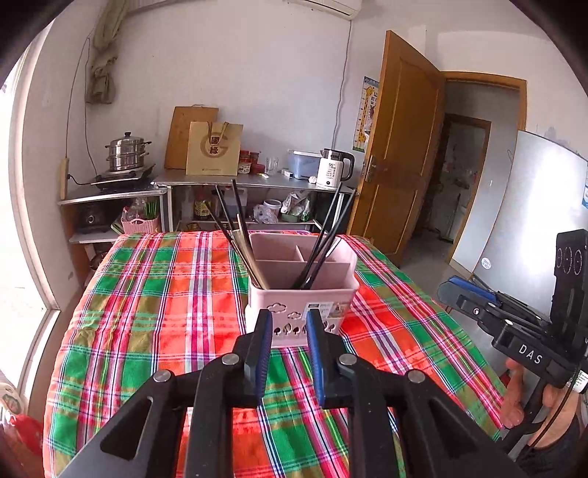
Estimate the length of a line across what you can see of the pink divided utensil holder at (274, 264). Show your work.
Physical size ~ 14.0 cm
Opposite edges: (248, 288), (354, 295)
Apparent size = sqrt((354 - 248)**2 + (295 - 288)**2) = 106 px
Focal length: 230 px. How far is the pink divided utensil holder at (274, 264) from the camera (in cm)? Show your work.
Depth = focal length * physical size / apparent size = 230 * 14.0 / 106 = 30.4 cm
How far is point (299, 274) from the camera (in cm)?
31.5
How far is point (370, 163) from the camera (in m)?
1.288
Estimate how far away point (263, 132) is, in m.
1.406
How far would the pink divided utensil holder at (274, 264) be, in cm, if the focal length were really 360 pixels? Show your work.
Depth = focal length * physical size / apparent size = 360 * 14.0 / 106 = 47.5 cm
